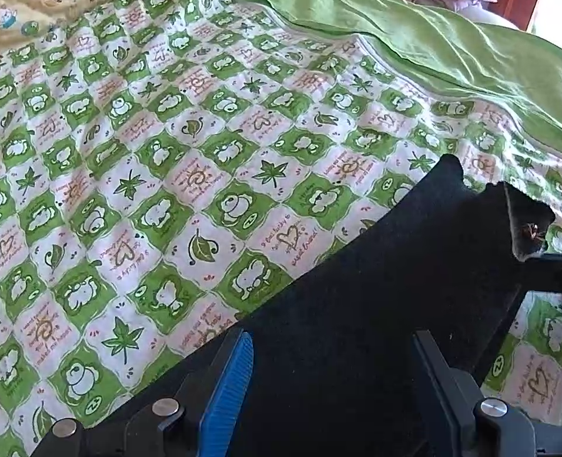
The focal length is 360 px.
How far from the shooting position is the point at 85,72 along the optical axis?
357 millimetres

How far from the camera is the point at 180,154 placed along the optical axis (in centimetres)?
30.0

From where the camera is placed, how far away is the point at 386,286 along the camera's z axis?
0.632ft

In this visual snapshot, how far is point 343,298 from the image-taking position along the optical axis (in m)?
0.192

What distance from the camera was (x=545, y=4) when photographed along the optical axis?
1.286m

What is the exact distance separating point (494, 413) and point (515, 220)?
0.552 feet

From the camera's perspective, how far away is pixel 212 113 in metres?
0.327

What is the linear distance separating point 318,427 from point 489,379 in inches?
4.25

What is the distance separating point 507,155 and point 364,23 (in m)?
0.305

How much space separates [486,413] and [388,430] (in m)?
0.112

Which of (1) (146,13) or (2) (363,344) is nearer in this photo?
(2) (363,344)

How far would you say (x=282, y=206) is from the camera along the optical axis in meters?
0.261

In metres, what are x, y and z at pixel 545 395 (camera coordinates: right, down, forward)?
(0.162, 0.105, 0.164)

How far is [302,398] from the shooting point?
0.550 feet

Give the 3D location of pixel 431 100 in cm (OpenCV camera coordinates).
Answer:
(16.6, -14.8, 36.6)

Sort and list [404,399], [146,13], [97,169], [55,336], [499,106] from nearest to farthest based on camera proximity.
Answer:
[404,399], [55,336], [97,169], [499,106], [146,13]

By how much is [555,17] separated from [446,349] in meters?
2.176

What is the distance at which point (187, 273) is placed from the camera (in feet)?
0.784

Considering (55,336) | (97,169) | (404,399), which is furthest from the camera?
(97,169)

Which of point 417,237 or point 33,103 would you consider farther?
point 33,103

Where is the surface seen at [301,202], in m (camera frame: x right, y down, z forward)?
(0.015, -0.019, 0.263)

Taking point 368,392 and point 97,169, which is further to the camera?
point 97,169

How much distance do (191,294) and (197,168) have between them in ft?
0.359
